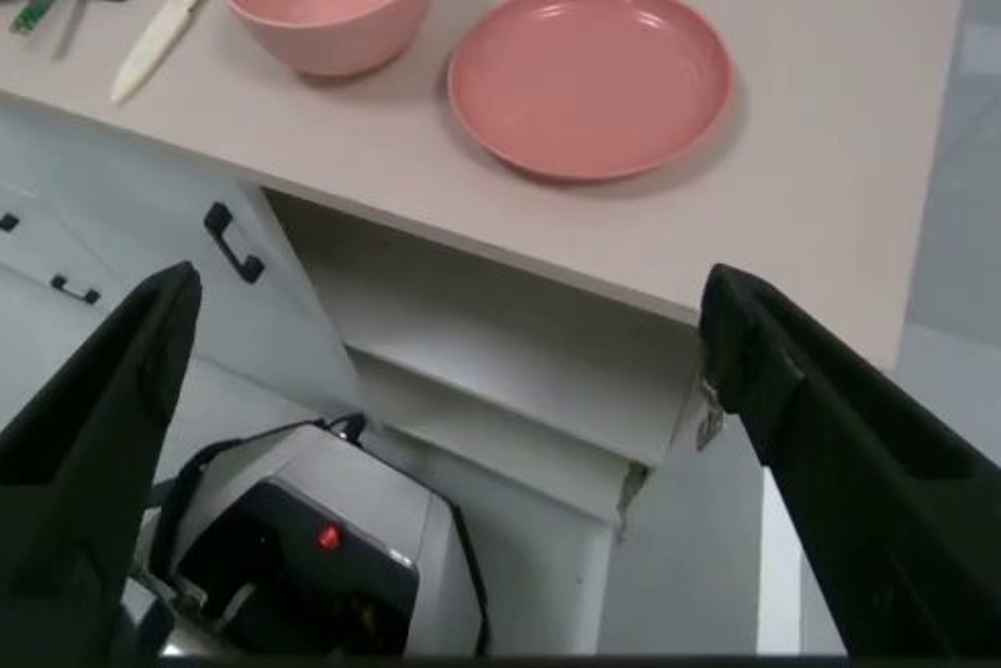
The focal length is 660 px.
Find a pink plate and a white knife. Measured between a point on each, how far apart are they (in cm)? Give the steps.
Pink plate: at (591, 76), depth ≈ 43.0 cm
White knife: at (170, 23), depth ≈ 51.2 cm
Offset in the image plane ≈ 31.1 cm
Depth offset = 51.2 - 43.0 = 8.2 cm
Straight-line distance = √(offset in the image plane² + depth offset²) = √(31.1² + 8.2²) = 32.2 cm
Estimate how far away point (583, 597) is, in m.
0.976
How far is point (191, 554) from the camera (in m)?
0.918
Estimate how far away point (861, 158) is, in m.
0.368
